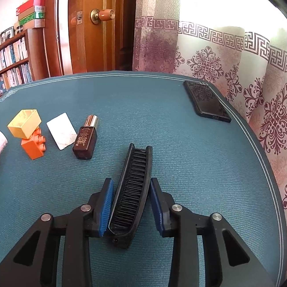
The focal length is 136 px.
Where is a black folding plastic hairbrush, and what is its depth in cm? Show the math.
Position in the image: (134, 192)
Edge pixels: (115, 191), (146, 200)
Size in pixels = sqrt((146 - 115)**2 + (200 - 191)**2) = 32 px
Real size ~ 2.6 cm
Distance from the camera = focal length * real size / size in pixels = 136 * 2.6 / 32 = 11.1 cm
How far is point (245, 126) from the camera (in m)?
0.205
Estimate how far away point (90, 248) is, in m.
0.088
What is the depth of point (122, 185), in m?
0.111
